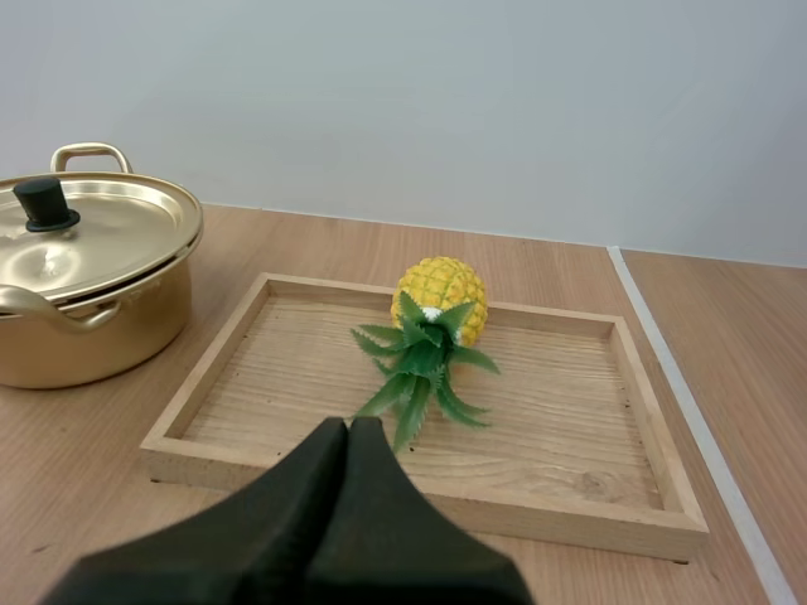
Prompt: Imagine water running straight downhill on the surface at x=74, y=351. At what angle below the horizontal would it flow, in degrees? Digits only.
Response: 78

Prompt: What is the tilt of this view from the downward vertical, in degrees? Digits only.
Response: 55

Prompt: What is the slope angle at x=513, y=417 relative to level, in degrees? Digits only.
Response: 1

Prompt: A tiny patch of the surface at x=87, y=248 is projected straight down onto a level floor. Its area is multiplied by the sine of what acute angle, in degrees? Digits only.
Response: 80

